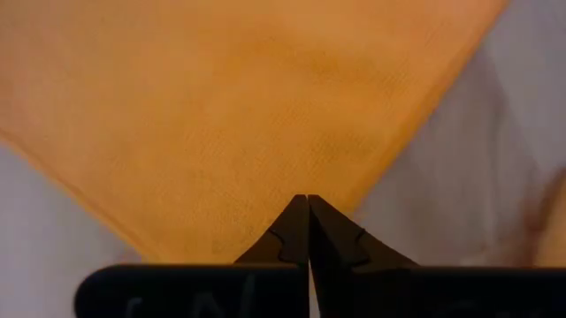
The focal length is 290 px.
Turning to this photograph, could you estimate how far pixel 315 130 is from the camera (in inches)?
4.90

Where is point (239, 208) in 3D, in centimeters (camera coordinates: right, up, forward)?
(-2.0, -2.0, 12.4)

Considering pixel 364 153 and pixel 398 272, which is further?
pixel 364 153

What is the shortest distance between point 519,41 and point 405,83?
0.055 meters

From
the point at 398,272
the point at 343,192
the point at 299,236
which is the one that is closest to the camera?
the point at 398,272

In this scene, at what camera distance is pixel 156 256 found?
12.5 centimetres

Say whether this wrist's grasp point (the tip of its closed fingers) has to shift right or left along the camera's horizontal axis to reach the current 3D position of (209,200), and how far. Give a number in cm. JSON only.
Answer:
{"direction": "left", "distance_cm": 4.3}

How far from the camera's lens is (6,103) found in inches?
5.06

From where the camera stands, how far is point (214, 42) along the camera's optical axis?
128 mm

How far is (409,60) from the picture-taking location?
0.125 metres

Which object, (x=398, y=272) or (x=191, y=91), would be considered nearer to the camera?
(x=398, y=272)

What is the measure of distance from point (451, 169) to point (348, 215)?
49 mm

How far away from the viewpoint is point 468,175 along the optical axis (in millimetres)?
124

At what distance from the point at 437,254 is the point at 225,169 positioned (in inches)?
3.91

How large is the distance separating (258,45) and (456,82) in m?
0.089

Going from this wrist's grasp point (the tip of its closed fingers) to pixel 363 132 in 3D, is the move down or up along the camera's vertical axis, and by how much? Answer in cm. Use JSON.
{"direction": "up", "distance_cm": 3.2}

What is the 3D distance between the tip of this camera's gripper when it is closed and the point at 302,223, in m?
0.030

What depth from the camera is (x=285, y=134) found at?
4.92 inches

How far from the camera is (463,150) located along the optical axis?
124 millimetres

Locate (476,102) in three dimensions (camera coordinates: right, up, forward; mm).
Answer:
(84, 26, 125)

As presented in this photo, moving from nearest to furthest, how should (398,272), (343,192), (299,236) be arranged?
(398,272)
(299,236)
(343,192)

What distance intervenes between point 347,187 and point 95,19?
136 mm

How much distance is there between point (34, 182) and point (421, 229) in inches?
6.82

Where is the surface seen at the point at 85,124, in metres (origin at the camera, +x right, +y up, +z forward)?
(-0.090, 0.017, 0.128)

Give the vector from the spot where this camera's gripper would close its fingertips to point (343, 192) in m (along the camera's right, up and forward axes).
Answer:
(0.015, 0.006, 0.013)

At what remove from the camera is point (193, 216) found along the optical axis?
0.411 ft
